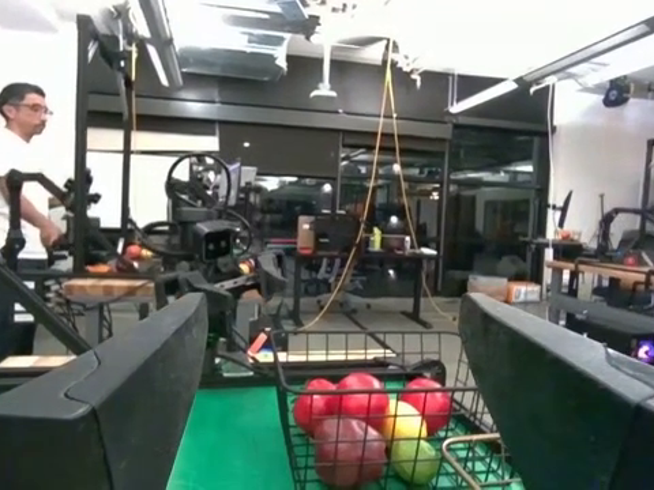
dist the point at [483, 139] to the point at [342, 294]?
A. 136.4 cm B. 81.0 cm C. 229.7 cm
C.
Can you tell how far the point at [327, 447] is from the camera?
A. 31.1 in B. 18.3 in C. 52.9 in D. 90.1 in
B.
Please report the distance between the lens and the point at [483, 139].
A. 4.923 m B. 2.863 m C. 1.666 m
A.
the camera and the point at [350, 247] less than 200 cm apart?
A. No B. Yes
A.
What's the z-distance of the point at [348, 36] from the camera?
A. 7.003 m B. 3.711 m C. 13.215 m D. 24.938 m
B.
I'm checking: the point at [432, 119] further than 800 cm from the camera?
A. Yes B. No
B.
